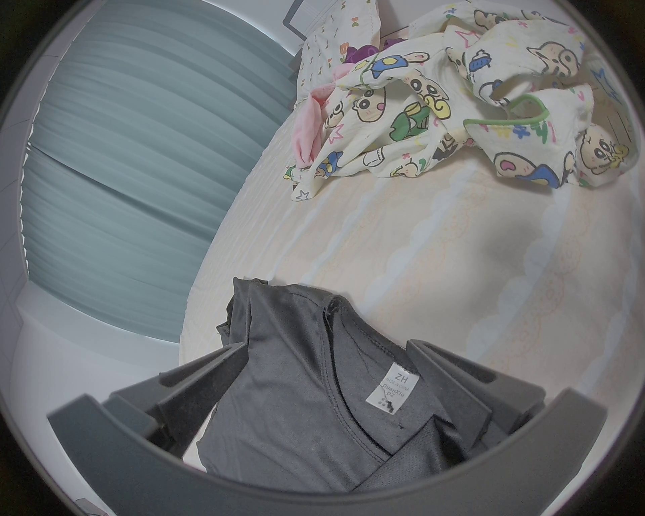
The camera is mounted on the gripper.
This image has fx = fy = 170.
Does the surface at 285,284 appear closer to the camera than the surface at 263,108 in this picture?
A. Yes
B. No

A

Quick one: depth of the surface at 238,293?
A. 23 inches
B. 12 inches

B

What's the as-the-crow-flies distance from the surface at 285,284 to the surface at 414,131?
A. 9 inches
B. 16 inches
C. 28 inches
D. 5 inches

A

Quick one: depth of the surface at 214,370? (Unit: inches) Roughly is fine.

2 inches

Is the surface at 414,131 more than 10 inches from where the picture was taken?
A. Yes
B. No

B

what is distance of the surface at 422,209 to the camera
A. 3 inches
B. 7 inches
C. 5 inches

C

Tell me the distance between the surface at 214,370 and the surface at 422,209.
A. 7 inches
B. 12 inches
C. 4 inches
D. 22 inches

A

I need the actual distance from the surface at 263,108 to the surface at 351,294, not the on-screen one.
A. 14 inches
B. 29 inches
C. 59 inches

C

